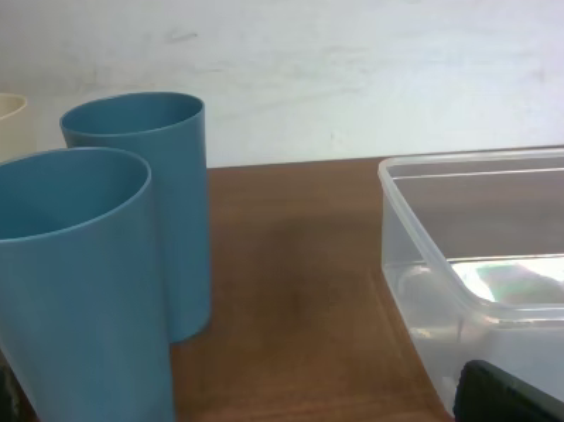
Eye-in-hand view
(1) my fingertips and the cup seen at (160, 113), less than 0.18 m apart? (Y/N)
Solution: N
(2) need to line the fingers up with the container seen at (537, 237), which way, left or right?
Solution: Right
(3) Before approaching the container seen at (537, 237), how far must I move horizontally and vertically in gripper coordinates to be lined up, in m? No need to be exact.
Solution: Right by 0.26 m / down by 0.11 m
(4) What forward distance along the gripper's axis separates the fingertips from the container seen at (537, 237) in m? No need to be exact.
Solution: 0.28 m
